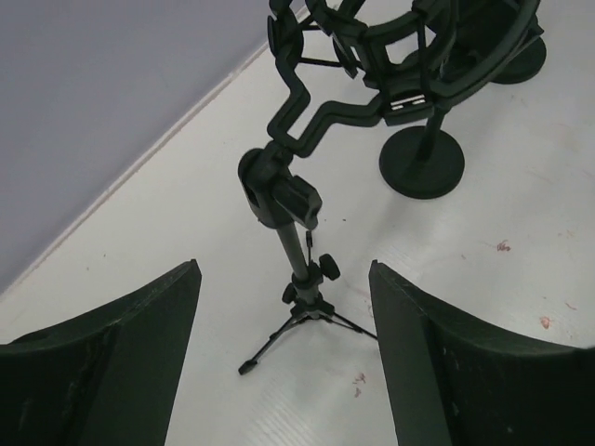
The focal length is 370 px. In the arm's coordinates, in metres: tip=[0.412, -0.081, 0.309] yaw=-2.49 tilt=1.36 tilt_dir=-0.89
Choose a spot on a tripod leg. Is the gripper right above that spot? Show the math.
Tripod leg: at (294, 321)
Going straight down, the gripper lands at: (329, 363)
Offset right in the image ≈ -0.034 m
Offset up in the image ≈ 0.041 m
Image right, in the arm's axes = (cos(yaw), sin(yaw)) = (cos(-2.49), sin(-2.49)) = (-0.795, -0.606)
Image up, in the arm's axes = (-sin(yaw), cos(yaw)) = (0.606, -0.795)
Move = offset right * image right + offset up * image up = -0.034 * (-0.795, -0.606) + 0.041 * (0.606, -0.795) = (0.052, -0.012) m
Goal = tip + move = (0.412, -0.081) + (0.052, -0.012) = (0.464, -0.093) m
Length of the move = sqrt(0.052^2 + (-0.012)^2) = 0.053 m
Lined up (within 0.02 m)? 0.053 >= 0.02, so no
